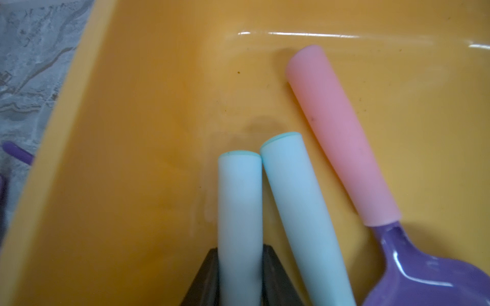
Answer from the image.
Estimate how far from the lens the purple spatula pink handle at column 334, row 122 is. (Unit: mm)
92 mm.
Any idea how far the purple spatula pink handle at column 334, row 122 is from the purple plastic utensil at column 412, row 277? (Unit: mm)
79 mm.
